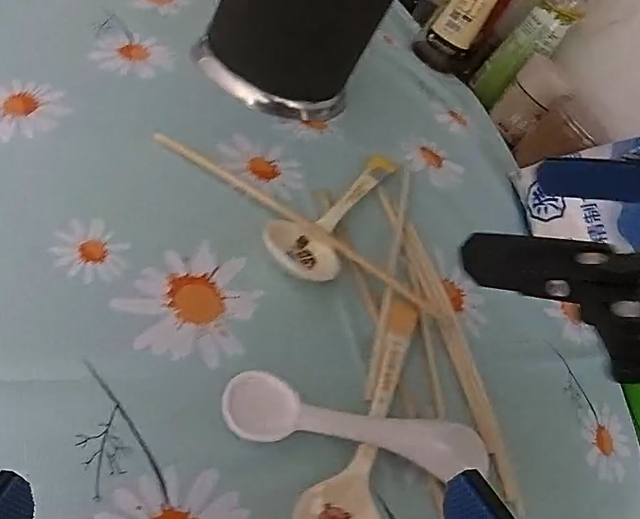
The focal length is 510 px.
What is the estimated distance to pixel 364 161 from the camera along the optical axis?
358mm

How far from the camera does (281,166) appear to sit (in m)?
0.317

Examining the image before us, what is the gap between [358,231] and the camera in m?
0.311

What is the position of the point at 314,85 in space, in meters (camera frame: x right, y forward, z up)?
(-0.001, 0.328, 0.117)

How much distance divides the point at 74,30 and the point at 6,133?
0.133 meters

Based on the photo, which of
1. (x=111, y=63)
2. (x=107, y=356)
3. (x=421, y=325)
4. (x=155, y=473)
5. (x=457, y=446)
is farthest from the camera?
(x=111, y=63)

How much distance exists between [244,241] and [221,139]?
8.1 cm

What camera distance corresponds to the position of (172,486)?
0.591 ft

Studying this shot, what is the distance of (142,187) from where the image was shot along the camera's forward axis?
26.4 cm

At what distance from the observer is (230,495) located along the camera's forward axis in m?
0.188

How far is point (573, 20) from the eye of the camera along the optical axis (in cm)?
42.7

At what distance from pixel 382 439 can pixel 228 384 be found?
7.7cm

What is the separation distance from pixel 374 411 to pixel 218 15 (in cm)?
28.6

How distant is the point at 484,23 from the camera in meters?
0.482

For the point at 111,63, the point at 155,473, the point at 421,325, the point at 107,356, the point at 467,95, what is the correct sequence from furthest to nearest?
the point at 467,95, the point at 111,63, the point at 421,325, the point at 107,356, the point at 155,473

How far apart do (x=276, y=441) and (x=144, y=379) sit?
0.209 feet

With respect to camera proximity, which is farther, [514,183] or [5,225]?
[514,183]

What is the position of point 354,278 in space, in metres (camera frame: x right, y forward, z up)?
(0.019, 0.287, -0.010)

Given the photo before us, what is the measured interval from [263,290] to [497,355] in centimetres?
15.3

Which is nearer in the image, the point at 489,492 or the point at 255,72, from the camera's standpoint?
the point at 489,492

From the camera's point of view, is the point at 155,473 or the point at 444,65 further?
the point at 444,65

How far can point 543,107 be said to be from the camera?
1.455 feet

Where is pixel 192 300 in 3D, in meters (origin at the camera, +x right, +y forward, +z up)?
(-0.060, 0.235, -0.019)
